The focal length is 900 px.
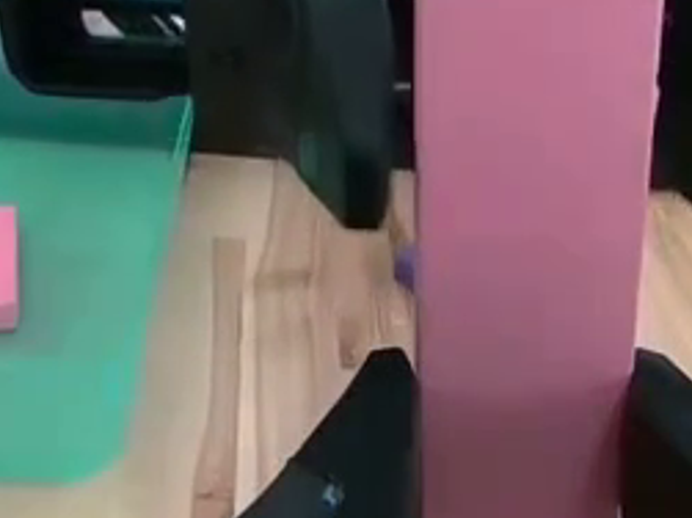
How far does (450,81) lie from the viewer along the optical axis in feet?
0.269

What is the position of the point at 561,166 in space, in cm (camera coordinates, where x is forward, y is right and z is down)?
(8.3, 2.1, -0.9)

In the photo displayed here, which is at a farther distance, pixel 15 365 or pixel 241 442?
pixel 241 442

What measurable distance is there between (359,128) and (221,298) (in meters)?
0.359

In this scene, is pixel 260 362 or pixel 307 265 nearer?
pixel 260 362

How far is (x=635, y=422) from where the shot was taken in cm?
8.7

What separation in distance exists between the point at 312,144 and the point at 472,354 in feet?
0.093

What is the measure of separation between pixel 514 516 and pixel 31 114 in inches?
18.94

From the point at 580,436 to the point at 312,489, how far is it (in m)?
0.033

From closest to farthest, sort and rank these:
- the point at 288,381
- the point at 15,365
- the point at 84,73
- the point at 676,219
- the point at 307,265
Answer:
the point at 84,73, the point at 15,365, the point at 288,381, the point at 307,265, the point at 676,219

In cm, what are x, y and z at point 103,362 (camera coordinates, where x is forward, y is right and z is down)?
(30.9, -7.8, 3.4)

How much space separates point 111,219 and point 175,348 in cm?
10.4

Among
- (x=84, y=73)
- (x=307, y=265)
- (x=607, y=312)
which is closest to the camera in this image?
(x=607, y=312)

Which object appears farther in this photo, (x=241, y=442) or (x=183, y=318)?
(x=183, y=318)

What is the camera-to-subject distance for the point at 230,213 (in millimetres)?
502

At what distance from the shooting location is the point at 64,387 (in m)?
0.311

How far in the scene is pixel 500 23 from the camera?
8.0 cm

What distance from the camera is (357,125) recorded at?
9.0 cm

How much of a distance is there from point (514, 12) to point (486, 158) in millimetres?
14

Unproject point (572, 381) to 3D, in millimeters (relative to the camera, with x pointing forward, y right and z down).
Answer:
(90, 23, 13)

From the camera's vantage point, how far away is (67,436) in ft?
1.078

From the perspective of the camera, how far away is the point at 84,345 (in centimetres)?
40.4

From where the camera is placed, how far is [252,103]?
15.2 cm
